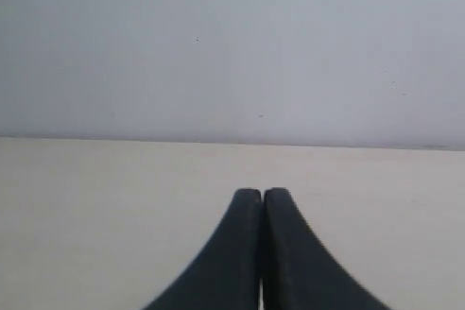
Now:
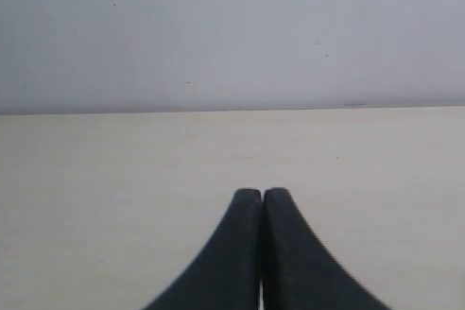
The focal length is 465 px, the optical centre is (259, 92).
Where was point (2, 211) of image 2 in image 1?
[90, 232]
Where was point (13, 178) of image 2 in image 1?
[101, 201]
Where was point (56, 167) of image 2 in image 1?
[139, 193]
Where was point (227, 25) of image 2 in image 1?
[304, 62]
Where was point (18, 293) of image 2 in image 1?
out of view
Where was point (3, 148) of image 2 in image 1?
[92, 172]
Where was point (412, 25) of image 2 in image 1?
out of view
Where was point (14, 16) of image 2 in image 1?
[109, 50]
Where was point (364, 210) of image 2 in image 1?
[447, 261]
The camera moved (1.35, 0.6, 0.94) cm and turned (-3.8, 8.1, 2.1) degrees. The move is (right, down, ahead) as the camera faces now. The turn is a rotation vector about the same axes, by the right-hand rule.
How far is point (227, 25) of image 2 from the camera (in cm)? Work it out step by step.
Same point in image 1: (304, 62)
Lens distortion: small
Corrected for the turn = (304, 62) rotated by (3.8, -8.1, -2.1) degrees = (236, 31)
Shift in x = 236 - 227 = 9 px, too small to triangulate
Estimated depth ≈ 67.3 cm
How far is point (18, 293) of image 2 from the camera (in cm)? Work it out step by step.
Same point in image 1: out of view, so can't triangulate
Estimated depth ≈ 39.3 cm
